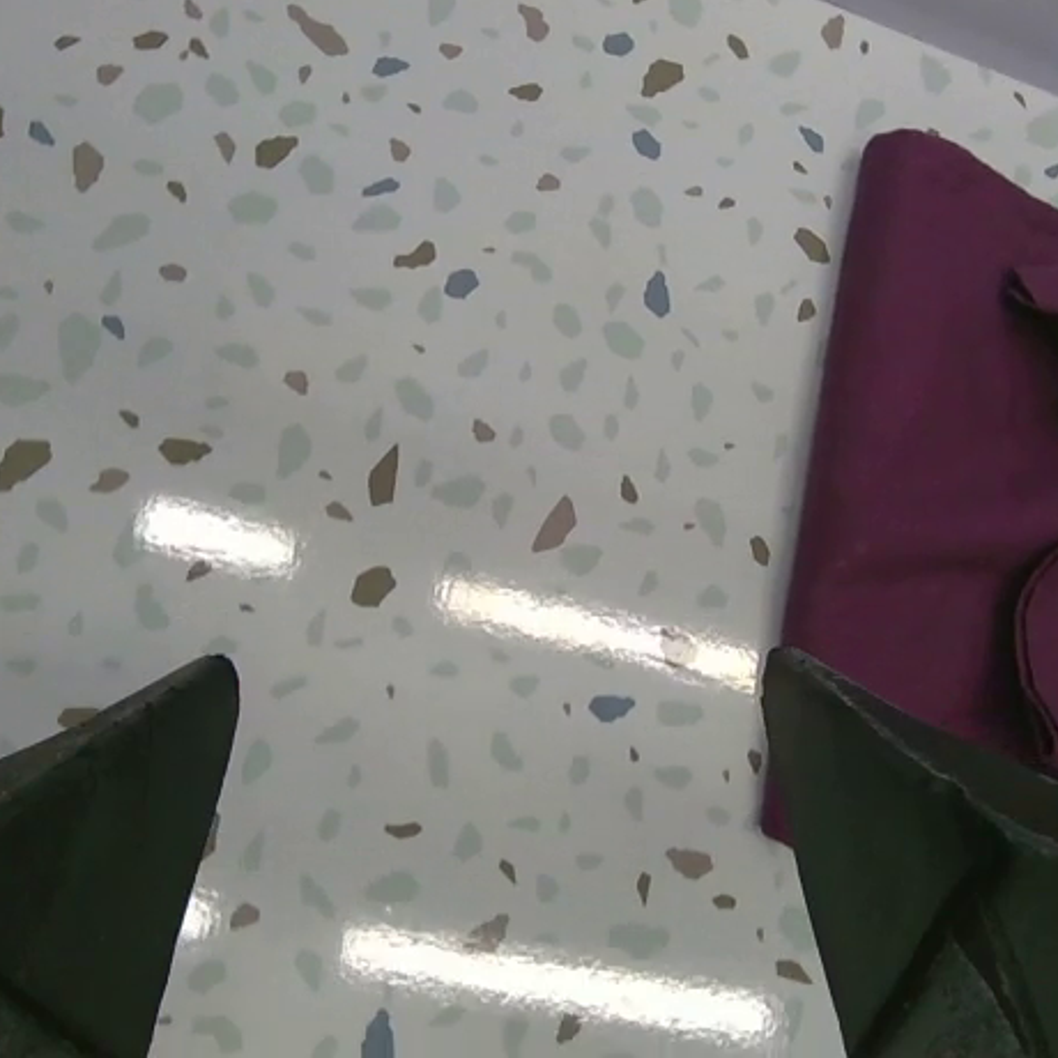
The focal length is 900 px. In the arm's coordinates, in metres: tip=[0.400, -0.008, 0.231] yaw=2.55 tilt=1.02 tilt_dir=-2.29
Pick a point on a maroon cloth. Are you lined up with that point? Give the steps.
Maroon cloth: pixel (1033, 550)
Spot straight below the gripper: (411, 662)
Gap right in the picture: about 0.267 m
Gap up in the picture: about 0.048 m
Picture right, in the arm's axes = (cos(yaw), sin(yaw)) = (cos(2.55), sin(2.55)) = (-0.830, 0.558)
Picture up, in the arm's axes = (-sin(yaw), cos(yaw)) = (-0.558, -0.830)
Move = gap right * picture right + gap up * picture up = 0.267 * (-0.830, 0.558) + 0.048 * (-0.558, -0.830) = (-0.248, 0.109) m
Goal = tip + move = (0.400, -0.008) + (-0.248, 0.109) = (0.152, 0.101) m
Distance to move = sqrt((-0.248)^2 + 0.109^2) = 0.271 m
Lined up (within 0.02 m)? 0.271 >= 0.02, so no
